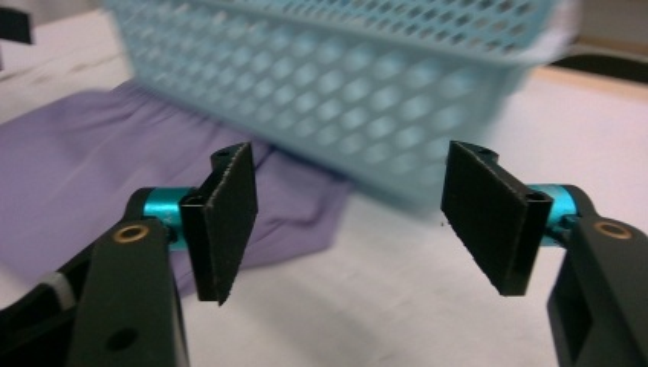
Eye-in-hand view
Operator: The basket at (x=344, y=84) to the point at (x=194, y=130), how far in m? Round it. Return JSON.
Robot: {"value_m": 0.13}
Operator: What is the depth value of the point at (x=226, y=26) in m? Round it. Return JSON.
Robot: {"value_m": 0.20}
Operator: Estimate the camera's range to the basket at (x=344, y=84). I need it in m. Round it. Return JSON.
Robot: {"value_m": 0.18}
Operator: Estimate the camera's range to the point at (x=311, y=292). I need it in m. Round it. Return JSON.
Robot: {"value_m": 0.17}
Operator: Give the depth of the point at (x=347, y=149) relative to the camera. I need it in m. Round it. Return JSON.
Robot: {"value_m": 0.20}
Operator: Along the viewing direction, how far away is the point at (x=369, y=250) in m? Round it. Return JSON.
Robot: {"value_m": 0.18}
Operator: Okay, the point at (x=492, y=172) versus the point at (x=236, y=118): which one's closer to the camera? Return JSON.
Robot: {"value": "point at (x=492, y=172)"}
